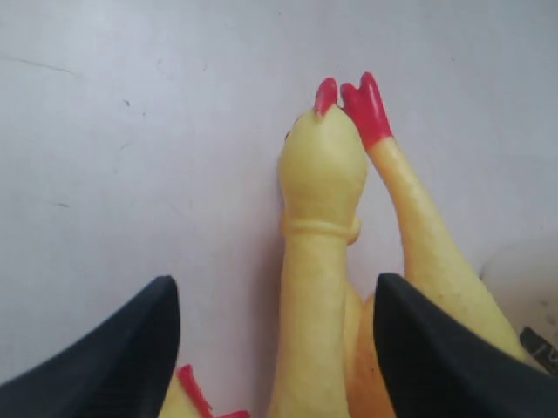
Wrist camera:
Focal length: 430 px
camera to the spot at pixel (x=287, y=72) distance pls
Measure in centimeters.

Looks like 27.9cm.

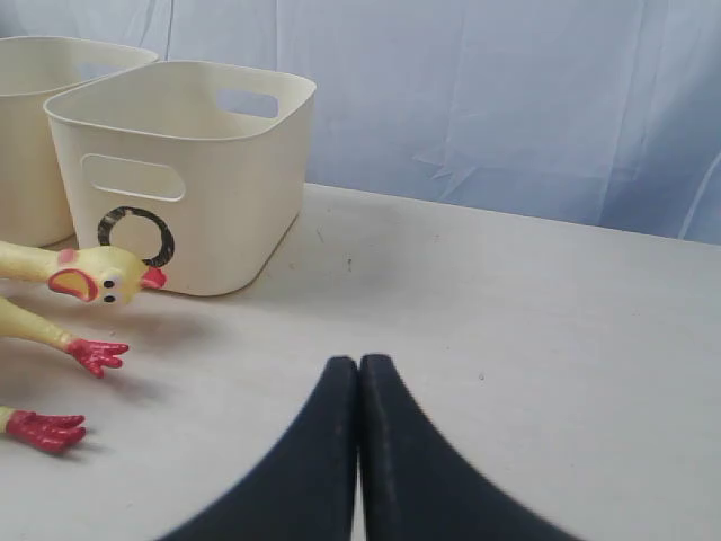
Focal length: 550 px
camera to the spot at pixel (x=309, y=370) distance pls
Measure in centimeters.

Looks like 40.4cm.

